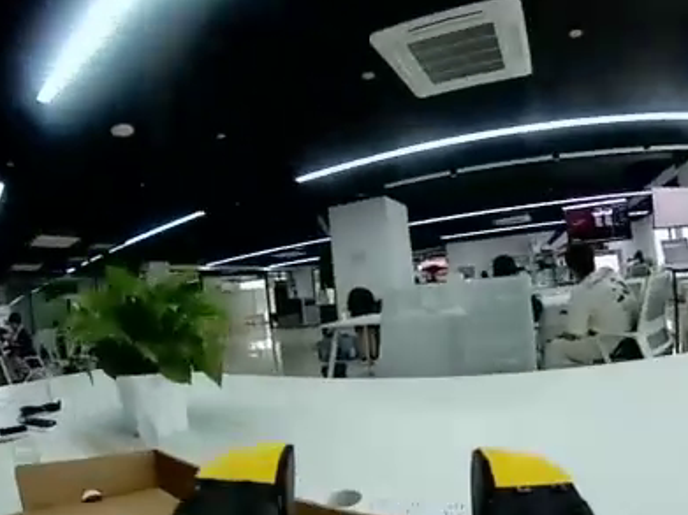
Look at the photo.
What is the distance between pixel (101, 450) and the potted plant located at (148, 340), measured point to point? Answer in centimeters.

approximately 23.7 cm

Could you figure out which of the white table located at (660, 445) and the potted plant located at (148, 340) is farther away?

the potted plant

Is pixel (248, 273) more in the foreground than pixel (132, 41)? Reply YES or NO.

NO

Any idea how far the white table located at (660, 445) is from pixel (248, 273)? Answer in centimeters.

approximately 503.0 cm

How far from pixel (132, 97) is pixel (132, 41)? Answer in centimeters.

approximately 65.7 cm

